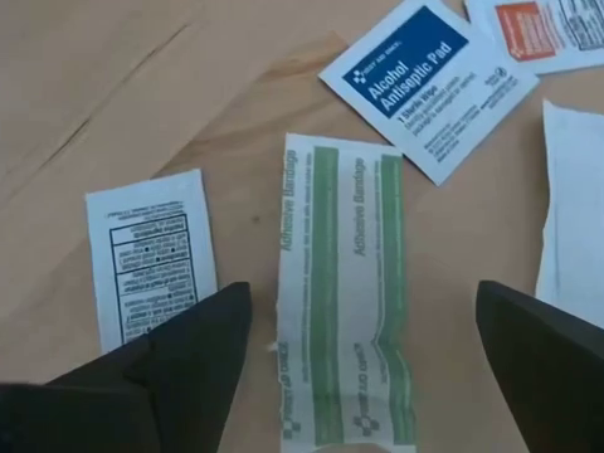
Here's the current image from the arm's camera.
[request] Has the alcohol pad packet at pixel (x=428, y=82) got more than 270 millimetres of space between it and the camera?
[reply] no
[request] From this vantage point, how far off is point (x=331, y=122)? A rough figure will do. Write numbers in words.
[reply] one hundred twenty-two millimetres
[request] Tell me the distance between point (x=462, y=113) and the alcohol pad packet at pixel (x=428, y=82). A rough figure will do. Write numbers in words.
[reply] fourteen millimetres
